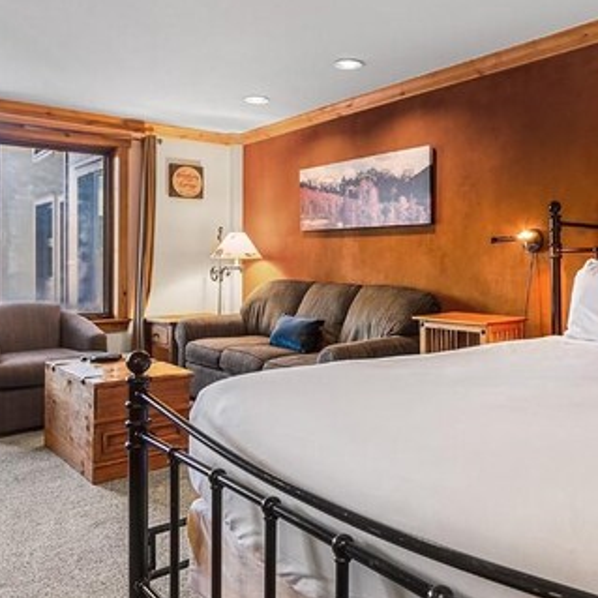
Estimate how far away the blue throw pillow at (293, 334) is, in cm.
443.0
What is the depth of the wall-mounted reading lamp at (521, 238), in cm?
364.1
